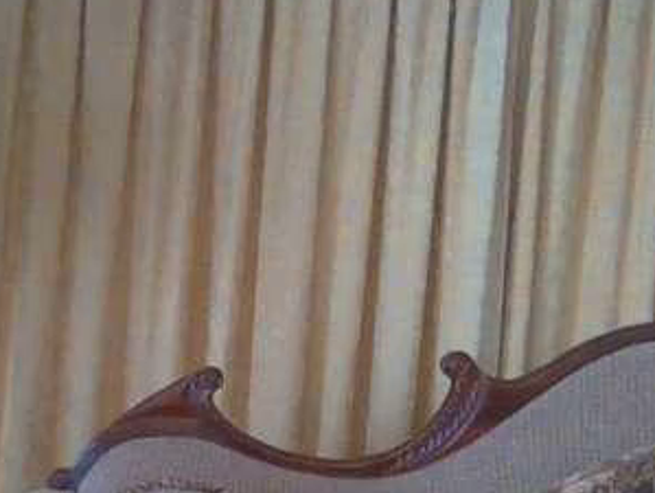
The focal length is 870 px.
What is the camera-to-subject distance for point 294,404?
2.45 m

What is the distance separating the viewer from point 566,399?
1983mm

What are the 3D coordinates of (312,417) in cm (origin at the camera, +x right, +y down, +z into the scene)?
(-4.4, 49.1, 247.4)

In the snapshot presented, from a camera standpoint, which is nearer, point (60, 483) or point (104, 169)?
point (60, 483)

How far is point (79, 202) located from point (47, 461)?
76.2 cm

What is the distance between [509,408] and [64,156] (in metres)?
1.40

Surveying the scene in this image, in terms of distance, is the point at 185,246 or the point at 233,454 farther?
the point at 185,246

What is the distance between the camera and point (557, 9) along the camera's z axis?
2640 millimetres

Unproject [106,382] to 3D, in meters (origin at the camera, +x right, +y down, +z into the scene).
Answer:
(-0.639, 0.390, 2.431)

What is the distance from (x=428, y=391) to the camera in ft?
8.06

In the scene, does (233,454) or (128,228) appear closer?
(233,454)

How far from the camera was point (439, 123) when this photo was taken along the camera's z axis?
8.342 feet

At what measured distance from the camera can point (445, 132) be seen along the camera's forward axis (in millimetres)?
2548

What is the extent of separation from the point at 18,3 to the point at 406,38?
1100 millimetres

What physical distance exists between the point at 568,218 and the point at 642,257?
0.23m

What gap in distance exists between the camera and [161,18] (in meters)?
2.52

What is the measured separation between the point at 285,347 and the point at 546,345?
2.463 ft

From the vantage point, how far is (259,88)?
99.44 inches

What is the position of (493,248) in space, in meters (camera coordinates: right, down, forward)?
(0.455, 0.013, 2.519)

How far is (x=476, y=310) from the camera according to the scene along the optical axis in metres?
2.48

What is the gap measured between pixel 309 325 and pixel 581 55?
107.2 cm
